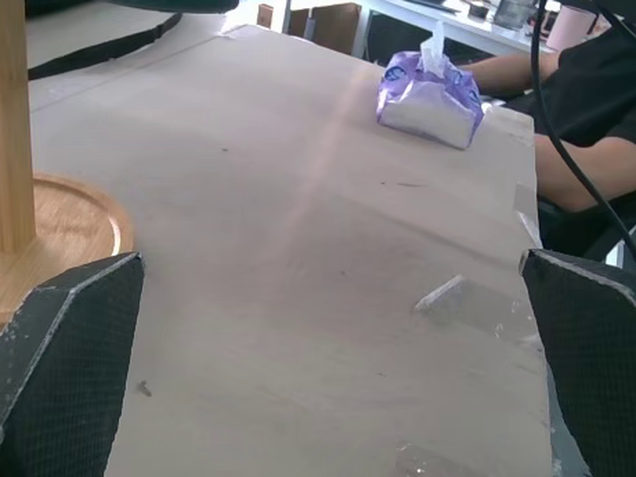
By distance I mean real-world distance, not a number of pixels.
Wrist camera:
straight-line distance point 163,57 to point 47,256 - 355 millimeters.
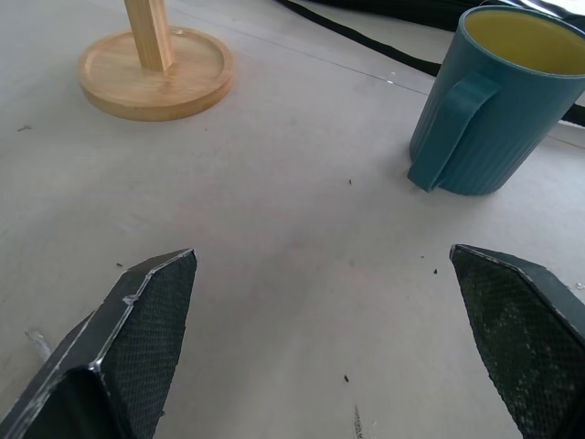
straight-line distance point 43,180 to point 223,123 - 126 millimeters.
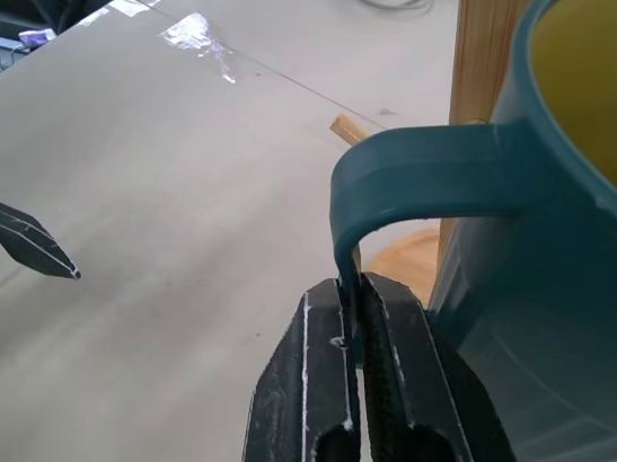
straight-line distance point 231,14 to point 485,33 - 457 millimeters.
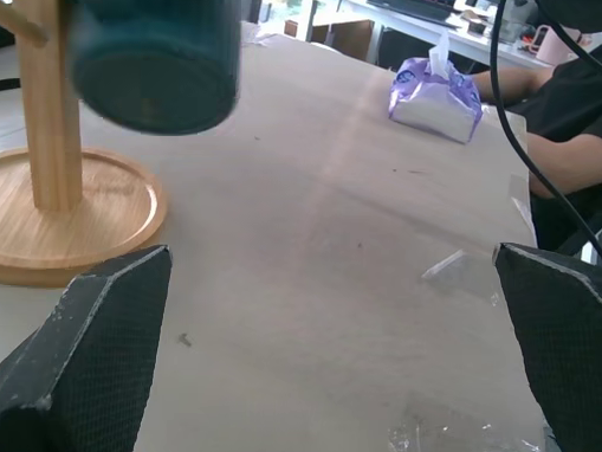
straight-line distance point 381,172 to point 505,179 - 147 millimeters.
